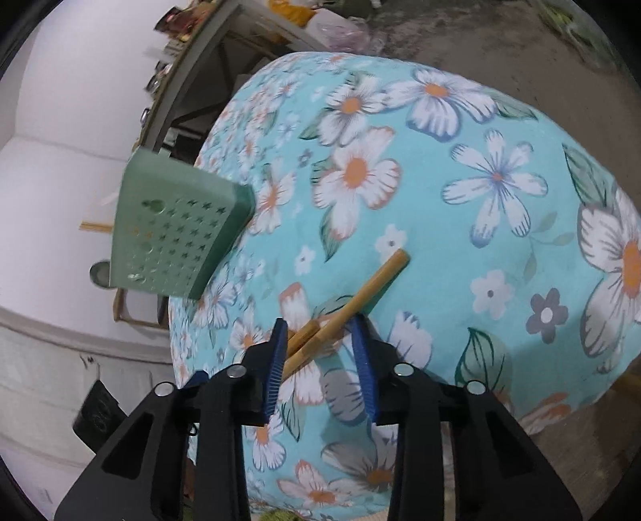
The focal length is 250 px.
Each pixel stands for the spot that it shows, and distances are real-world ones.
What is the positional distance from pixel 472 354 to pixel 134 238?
11.72 inches

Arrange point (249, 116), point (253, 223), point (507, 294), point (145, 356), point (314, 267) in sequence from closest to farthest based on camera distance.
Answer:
point (507, 294), point (314, 267), point (253, 223), point (249, 116), point (145, 356)

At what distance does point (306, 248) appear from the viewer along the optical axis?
6.22 inches

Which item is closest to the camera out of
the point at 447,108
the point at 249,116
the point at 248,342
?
the point at 447,108

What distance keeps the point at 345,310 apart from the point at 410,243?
4.4 cm

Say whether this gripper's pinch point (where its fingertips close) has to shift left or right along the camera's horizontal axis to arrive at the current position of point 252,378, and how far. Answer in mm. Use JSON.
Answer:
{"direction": "left", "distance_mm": 24}

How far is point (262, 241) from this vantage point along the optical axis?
0.208 meters

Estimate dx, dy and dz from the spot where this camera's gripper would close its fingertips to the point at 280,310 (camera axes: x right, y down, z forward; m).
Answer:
(-0.027, -0.005, 0.037)

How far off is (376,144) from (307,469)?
207mm

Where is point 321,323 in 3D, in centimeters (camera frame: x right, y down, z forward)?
(0.2, 3.3, 13.6)

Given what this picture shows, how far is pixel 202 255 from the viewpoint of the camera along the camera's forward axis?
0.270 meters

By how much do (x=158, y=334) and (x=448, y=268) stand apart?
1.650 m

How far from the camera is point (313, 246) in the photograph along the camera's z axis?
0.504 ft

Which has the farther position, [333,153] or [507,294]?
[333,153]

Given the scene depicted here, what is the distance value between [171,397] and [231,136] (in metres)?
0.434

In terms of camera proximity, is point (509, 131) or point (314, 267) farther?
point (314, 267)

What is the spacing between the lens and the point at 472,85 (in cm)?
9.3

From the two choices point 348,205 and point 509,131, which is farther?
point 348,205

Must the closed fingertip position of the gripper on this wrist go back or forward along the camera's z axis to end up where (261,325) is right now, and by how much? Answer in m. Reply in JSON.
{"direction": "forward", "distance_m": 0.052}

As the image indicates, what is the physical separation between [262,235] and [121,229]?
0.518 ft

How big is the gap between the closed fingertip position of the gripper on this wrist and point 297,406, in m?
0.056

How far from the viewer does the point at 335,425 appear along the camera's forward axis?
115 mm

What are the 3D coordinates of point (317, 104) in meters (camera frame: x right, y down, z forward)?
(0.000, -0.141, 0.185)

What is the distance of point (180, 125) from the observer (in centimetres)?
151.4

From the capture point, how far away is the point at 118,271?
0.233 m

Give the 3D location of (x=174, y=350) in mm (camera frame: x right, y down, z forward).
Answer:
(-275, 164, 396)

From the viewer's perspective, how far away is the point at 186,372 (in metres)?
0.333
